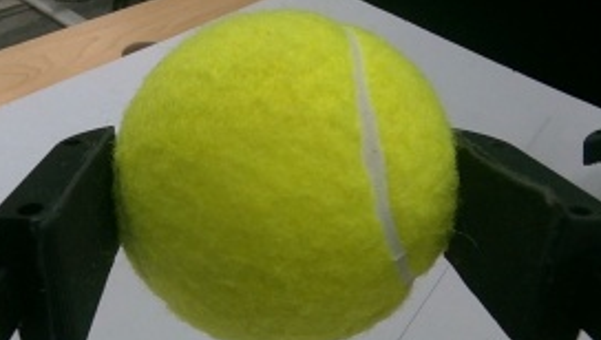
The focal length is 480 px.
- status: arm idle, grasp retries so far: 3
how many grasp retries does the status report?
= 3 retries
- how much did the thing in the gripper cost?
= I can't tell its price from a photo.
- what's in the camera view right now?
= A yellow-green tennis ball between two dark gripper fingers, with a white surface and some light wood behind it.
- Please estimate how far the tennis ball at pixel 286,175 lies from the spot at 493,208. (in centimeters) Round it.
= 4
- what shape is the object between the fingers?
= It's round, like a sphere.
